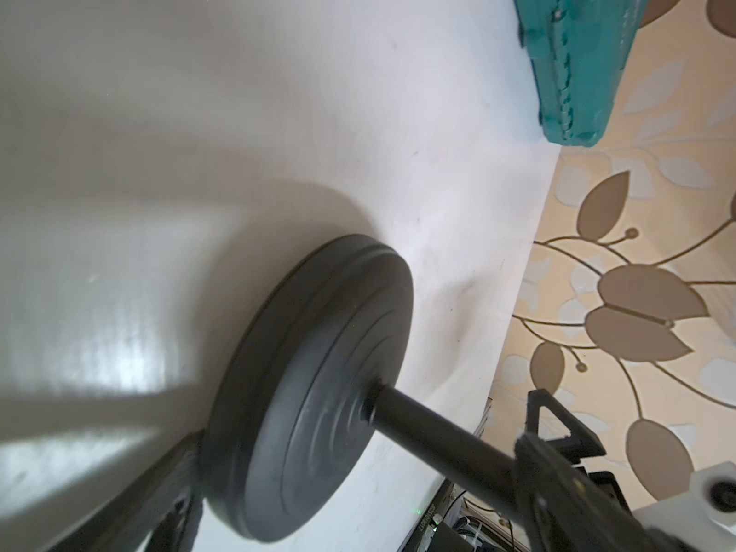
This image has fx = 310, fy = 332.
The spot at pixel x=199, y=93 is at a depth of 72 millimeters.
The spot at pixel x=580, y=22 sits 189 millimeters from the camera.
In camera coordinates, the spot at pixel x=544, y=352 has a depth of 601 millimeters.
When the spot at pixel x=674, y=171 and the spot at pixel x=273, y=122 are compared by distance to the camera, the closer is the spot at pixel x=273, y=122.
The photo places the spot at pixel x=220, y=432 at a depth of 89 millimeters.
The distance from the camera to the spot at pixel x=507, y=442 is 670 millimeters.
